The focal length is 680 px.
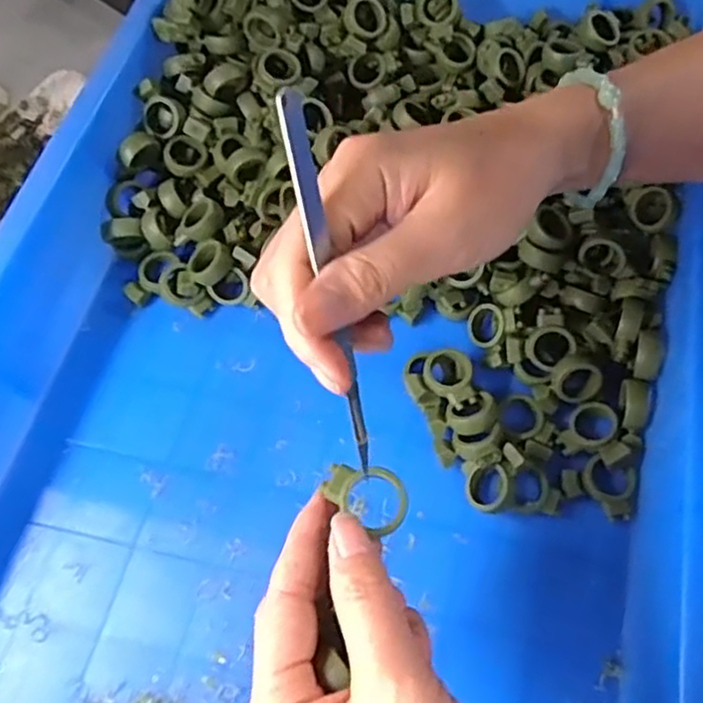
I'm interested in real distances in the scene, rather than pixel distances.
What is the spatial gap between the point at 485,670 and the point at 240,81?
365 millimetres

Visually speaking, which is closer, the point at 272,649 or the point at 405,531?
the point at 272,649

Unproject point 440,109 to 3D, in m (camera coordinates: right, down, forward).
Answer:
(0.061, -0.159, 0.426)

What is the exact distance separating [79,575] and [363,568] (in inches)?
7.60

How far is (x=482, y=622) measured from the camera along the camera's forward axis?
1.118 ft

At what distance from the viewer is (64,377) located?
417 mm

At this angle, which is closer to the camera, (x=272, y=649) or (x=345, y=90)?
(x=272, y=649)

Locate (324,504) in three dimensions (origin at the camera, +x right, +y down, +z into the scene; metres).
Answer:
(-0.008, 0.059, 0.273)

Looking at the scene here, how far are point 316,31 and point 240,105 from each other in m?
0.07

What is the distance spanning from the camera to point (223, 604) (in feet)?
1.17

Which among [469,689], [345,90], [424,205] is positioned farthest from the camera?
[345,90]

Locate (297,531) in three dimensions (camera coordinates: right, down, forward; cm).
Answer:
(-1.8, 6.8, 26.9)

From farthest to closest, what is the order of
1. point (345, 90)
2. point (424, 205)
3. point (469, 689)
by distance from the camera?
1. point (345, 90)
2. point (469, 689)
3. point (424, 205)

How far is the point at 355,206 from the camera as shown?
0.746ft

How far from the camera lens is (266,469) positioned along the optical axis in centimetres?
37.8

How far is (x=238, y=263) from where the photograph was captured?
40.7 centimetres

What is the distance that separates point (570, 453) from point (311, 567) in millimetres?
166

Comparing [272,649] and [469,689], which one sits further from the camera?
[469,689]

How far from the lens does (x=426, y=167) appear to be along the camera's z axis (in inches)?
9.03

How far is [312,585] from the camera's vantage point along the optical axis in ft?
0.85

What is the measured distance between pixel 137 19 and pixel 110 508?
0.30 m

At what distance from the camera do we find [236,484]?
1.238 feet
